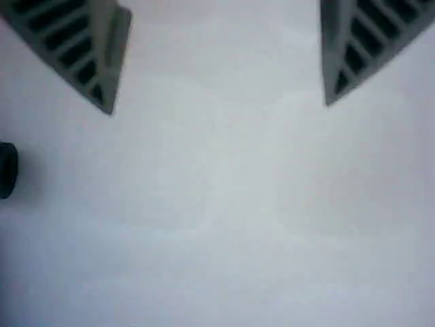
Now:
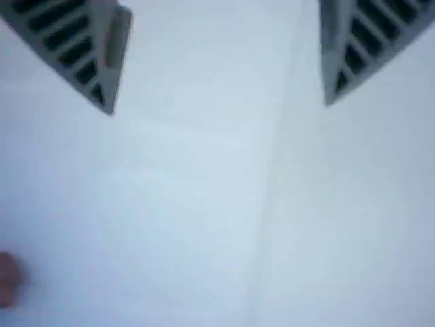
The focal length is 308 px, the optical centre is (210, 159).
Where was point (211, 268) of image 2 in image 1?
[177, 211]
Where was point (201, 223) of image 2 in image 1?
[162, 169]
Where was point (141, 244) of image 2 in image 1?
[106, 197]
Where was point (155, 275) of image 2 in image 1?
[124, 224]
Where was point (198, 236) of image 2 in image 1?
[161, 182]
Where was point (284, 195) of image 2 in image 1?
[241, 133]
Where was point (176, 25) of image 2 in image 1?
out of view
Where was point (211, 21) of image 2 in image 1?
out of view
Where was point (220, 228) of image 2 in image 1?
[182, 172]
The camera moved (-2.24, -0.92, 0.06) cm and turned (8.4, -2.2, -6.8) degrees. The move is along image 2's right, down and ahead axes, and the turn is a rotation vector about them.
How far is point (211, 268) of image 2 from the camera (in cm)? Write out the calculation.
Same point in image 1: (177, 211)
Lens distortion: small
Corrected for the turn = (177, 211) rotated by (-8.4, 2.2, 6.8) degrees = (179, 255)
Shift in x = 179 - 211 = -32 px
Pixels from centre = 179 - 210 = -31 px
Depth = (focal length × move right - pixels from centre × move ahead) / shift = (308 × (-2.24) - (-31) × 0.06) / (-32) = (-689.92 - (-1.86)) / (-32) = -688.06 / (-32) = 21.5 cm
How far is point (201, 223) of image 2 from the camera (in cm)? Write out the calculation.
Same point in image 1: (162, 169)
Lens distortion: small
Corrected for the turn = (162, 169) rotated by (-8.4, 2.2, 6.8) degrees = (170, 209)
Shift in x = 170 - 201 = -31 px
Pixels from centre = 170 - 210 = -40 px
Depth = (focal length × move right - pixels from centre × move ahead) / shift = (308 × (-2.24) - (-40) × 0.06) / (-31) = (-689.92 - (-2.4)) / (-31) = -687.52 / (-31) = 22.2 cm
